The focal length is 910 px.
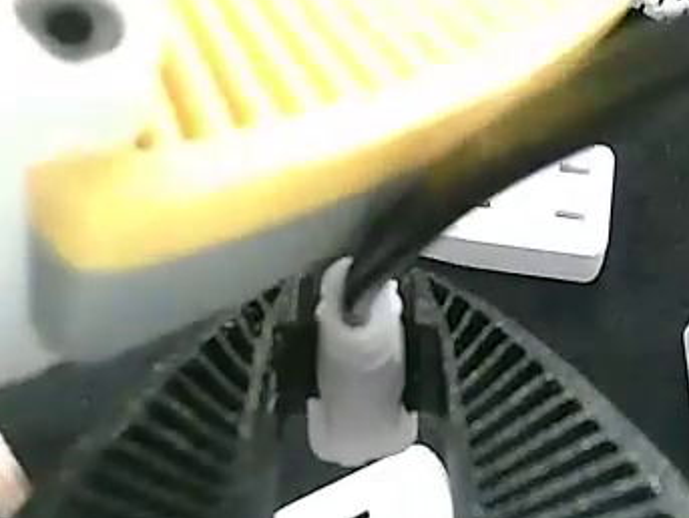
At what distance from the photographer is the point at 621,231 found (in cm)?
22.3

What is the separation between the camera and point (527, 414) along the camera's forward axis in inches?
4.01

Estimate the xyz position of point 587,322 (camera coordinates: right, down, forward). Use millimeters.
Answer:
(58, 15, 216)

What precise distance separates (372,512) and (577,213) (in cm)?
8.1

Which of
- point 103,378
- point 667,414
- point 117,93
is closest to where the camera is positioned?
point 117,93

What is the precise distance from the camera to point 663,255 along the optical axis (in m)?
0.22

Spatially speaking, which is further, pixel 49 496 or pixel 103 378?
pixel 103 378

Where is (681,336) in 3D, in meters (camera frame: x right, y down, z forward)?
(0.079, 0.018, 0.211)

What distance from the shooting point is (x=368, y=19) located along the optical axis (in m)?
0.06

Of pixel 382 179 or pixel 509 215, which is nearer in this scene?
pixel 382 179

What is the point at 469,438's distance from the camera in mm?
100

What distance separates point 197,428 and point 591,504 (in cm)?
4.1

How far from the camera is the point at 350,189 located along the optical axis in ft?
0.20

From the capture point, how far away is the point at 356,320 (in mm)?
114

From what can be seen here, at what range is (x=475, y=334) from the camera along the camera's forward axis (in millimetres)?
120

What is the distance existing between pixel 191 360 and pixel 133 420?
0.01 metres

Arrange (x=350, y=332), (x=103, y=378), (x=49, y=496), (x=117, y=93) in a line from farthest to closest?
(x=103, y=378)
(x=350, y=332)
(x=49, y=496)
(x=117, y=93)

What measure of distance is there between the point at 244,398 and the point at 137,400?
0.01 metres

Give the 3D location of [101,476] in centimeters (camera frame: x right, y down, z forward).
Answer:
(-2.3, 2.1, 9.4)

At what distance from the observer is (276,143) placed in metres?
0.05

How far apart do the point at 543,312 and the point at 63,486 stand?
146 mm

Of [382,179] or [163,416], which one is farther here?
[163,416]

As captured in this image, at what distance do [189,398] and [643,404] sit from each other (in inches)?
5.27
